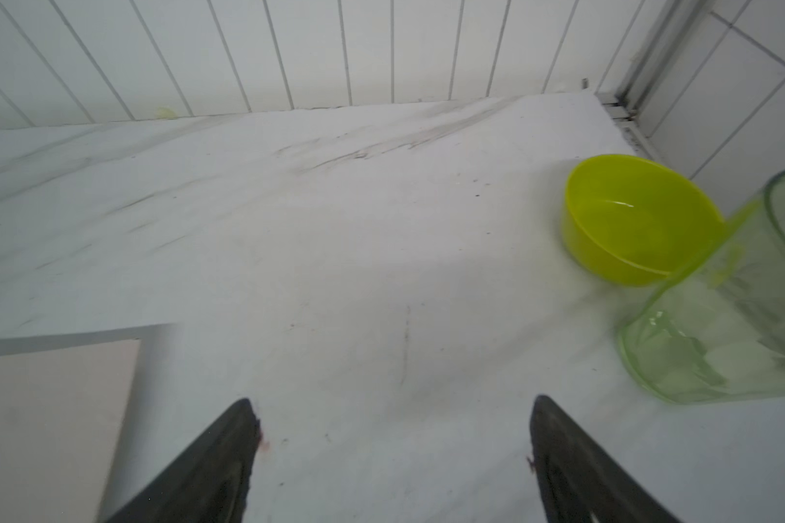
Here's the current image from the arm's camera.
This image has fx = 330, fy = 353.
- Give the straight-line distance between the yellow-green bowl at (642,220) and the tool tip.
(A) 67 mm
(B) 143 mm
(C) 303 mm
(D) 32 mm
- C
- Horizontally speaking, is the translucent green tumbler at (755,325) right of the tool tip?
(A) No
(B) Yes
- B
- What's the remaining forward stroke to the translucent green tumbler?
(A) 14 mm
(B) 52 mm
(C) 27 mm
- B
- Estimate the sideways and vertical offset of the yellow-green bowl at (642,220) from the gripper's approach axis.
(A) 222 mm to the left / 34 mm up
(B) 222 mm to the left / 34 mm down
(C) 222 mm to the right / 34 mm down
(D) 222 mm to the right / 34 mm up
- C
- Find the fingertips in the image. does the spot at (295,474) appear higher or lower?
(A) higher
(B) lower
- B
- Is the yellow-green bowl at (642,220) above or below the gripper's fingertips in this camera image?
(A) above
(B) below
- A
